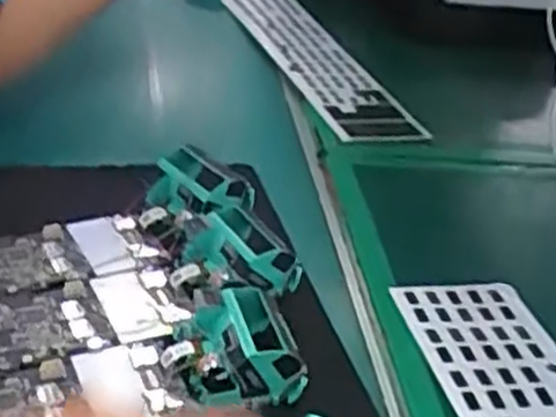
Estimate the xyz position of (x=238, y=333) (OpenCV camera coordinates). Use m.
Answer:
(-0.022, 0.070, 0.476)

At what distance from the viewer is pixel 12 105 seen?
1130mm

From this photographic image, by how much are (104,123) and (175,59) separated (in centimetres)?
13.0

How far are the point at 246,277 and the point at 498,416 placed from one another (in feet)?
0.554

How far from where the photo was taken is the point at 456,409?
491 mm

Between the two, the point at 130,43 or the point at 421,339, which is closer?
the point at 421,339

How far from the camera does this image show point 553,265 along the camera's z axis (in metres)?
0.841

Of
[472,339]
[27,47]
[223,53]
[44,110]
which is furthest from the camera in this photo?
[44,110]

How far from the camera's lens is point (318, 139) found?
0.803 metres

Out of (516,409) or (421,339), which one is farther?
(421,339)

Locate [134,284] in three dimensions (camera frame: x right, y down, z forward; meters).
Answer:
(-0.092, 0.049, 0.549)

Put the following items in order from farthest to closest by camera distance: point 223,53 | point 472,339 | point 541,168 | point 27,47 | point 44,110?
point 44,110 → point 223,53 → point 27,47 → point 541,168 → point 472,339

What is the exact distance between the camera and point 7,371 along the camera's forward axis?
0.466 meters

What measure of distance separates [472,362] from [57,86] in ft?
2.490

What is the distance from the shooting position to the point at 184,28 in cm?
103.2

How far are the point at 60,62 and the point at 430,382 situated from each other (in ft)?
2.487

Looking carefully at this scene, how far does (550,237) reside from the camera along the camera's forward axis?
2.584ft

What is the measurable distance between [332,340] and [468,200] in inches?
11.32

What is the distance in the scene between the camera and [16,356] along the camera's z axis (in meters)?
0.476

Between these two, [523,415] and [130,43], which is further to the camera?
[130,43]

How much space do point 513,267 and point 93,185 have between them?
45.7 centimetres

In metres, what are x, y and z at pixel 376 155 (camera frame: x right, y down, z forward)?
(0.085, -0.046, 0.740)

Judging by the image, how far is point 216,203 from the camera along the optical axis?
58.6 cm
